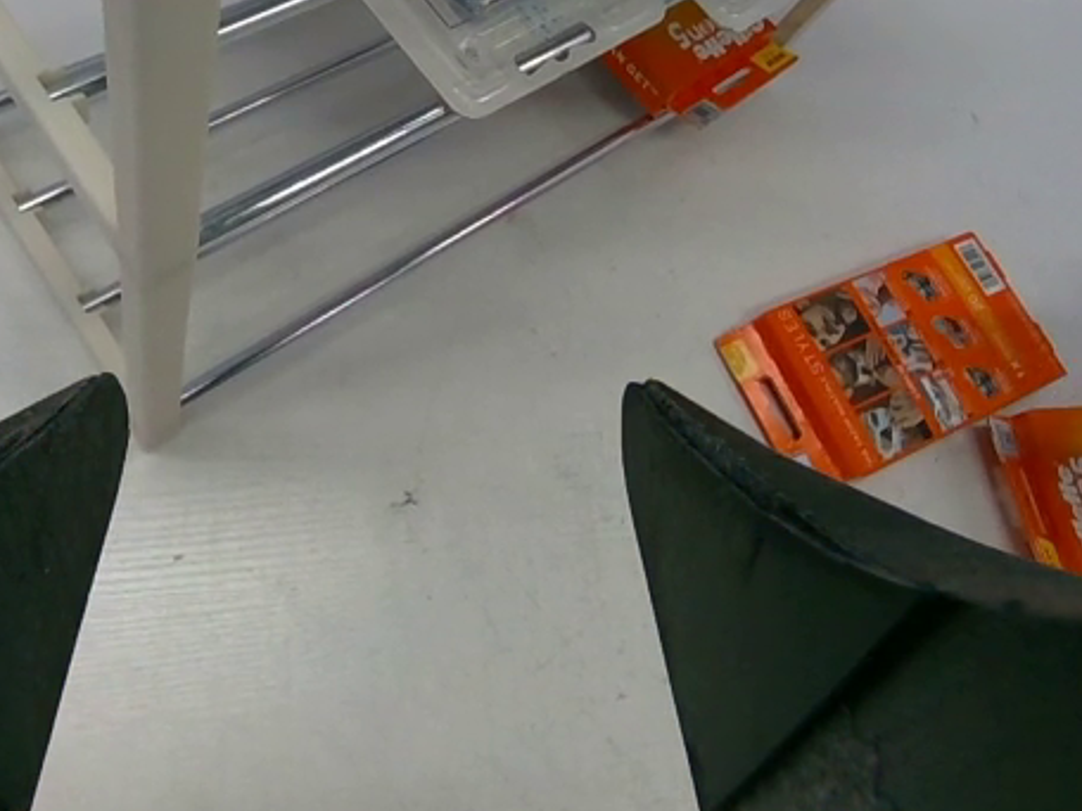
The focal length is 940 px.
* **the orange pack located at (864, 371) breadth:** 9.6 centimetres.
